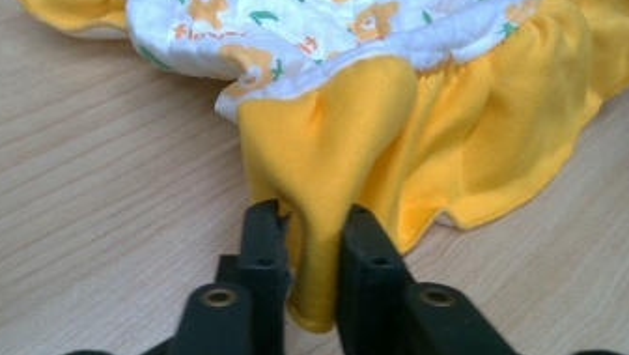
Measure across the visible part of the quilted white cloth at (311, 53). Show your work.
True size ≈ 12.9 cm
Edges: (140, 53), (484, 53)
Apparent size = 484 - 140 = 344 px
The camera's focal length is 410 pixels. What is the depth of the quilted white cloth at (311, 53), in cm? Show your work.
Depth = focal length × true size / apparent size = 410 × 12.9 / 344 = 15.4 cm
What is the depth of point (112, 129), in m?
0.167
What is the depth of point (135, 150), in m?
0.164
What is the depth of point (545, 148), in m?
0.175
